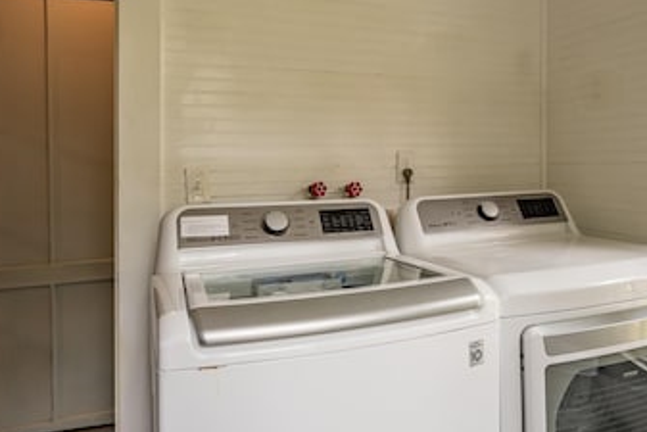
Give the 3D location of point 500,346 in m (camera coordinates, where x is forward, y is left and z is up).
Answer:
(1.26, -0.42, -0.31)

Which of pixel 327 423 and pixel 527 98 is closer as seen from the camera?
pixel 327 423

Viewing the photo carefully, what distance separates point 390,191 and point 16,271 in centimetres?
190

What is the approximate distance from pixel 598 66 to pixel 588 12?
0.73 ft

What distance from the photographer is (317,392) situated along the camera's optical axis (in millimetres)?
1114

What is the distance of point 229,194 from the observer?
193 cm

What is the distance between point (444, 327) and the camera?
47.0 inches

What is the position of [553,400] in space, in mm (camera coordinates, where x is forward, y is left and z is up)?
(1295, -564, -449)

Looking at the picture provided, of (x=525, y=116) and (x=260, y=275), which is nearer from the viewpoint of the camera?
(x=260, y=275)

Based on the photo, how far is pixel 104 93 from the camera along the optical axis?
2960mm

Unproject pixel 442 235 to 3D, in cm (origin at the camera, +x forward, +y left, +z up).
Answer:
(181, -41, -6)

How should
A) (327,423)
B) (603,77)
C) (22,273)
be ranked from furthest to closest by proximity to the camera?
(22,273) → (603,77) → (327,423)

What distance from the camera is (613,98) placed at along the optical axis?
185cm

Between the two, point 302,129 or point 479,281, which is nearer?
point 479,281

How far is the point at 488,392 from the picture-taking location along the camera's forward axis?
1.24 meters

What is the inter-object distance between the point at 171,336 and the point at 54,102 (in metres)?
2.23

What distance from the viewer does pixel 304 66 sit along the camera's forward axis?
1971 millimetres

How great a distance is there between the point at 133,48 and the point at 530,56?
153 cm

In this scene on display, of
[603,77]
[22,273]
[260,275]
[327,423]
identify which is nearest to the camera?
[327,423]

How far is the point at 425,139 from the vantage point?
2113mm

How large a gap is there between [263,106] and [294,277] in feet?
2.23

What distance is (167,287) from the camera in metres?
1.43

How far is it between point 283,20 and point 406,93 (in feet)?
1.73
